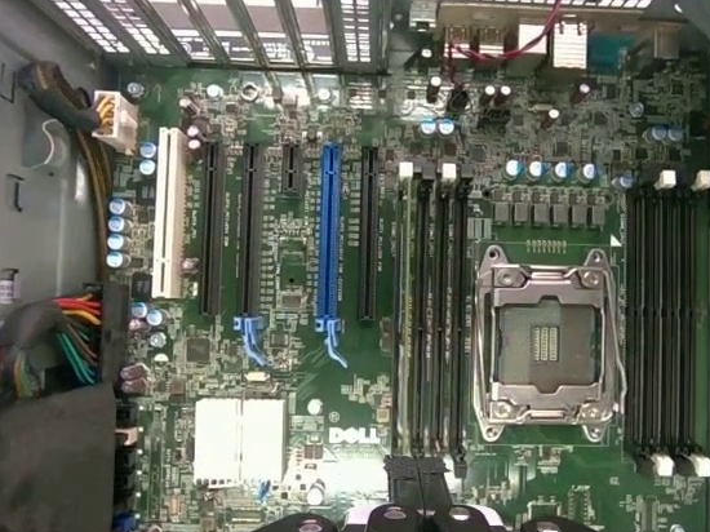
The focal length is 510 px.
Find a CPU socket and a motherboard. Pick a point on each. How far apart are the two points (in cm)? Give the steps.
CPU socket: pixel (545, 341), depth ≈ 26.9 cm
Motherboard: pixel (376, 267), depth ≈ 26.9 cm
Offset in the image plane ≈ 9.8 cm
Depth offset = 26.9 - 26.9 = 0.0 cm
Distance = sqrt(offset in the image plane^2 + depth offset^2) = sqrt(9.8^2 + 0.0^2) = 9.8 cm
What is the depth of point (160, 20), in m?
0.227
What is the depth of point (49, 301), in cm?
21.3
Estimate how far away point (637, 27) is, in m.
0.255
